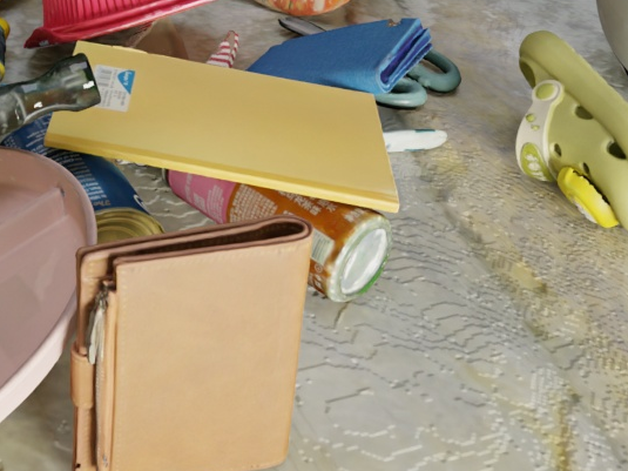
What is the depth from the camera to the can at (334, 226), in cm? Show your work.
Edges: (167, 184), (390, 233)
True size across the view ~ 14.0 cm
Size in pixels = sqrt((390 - 167)**2 + (233 - 184)**2) = 228 px
Focal length ~ 1080 px
Depth = focal length * true size / size in pixels = 1080 * 14.0 / 228 = 66.3 cm
